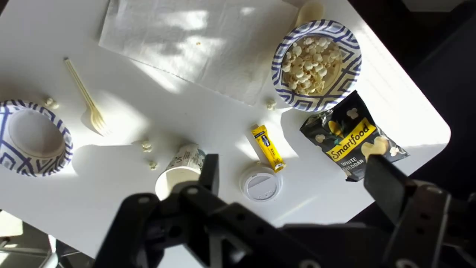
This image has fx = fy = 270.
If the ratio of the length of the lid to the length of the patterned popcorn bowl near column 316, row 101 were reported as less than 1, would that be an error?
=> no
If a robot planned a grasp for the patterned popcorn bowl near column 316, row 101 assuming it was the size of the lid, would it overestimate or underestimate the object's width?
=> underestimate
